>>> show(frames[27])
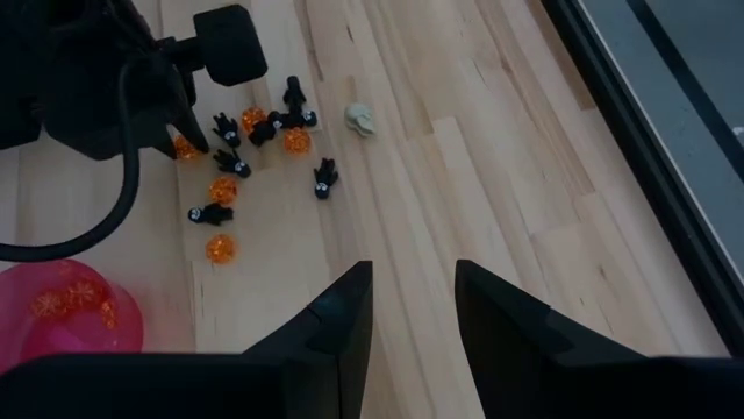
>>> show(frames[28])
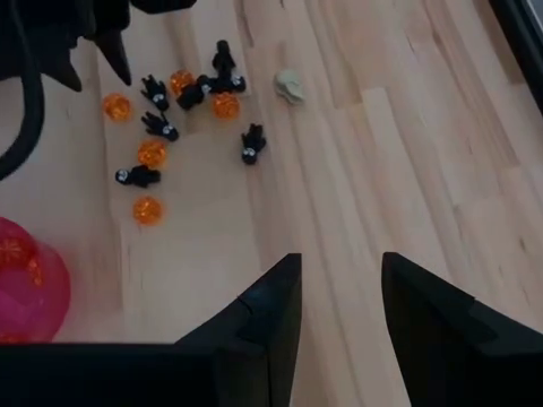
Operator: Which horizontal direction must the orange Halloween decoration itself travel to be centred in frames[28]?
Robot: right
